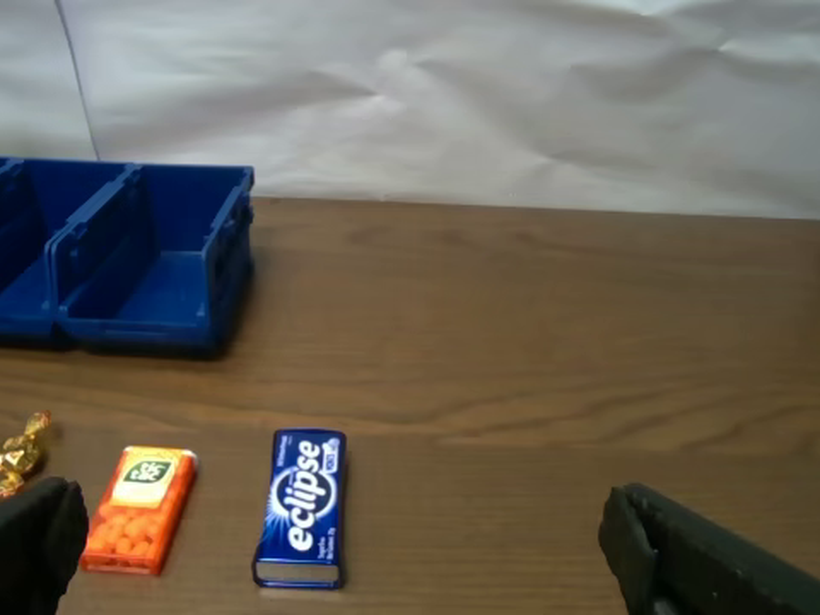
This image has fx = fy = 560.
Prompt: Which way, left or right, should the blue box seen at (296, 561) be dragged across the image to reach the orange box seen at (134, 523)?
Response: left

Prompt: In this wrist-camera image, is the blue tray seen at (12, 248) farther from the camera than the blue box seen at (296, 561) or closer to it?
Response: farther

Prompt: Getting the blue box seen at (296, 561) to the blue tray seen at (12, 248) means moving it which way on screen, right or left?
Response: left

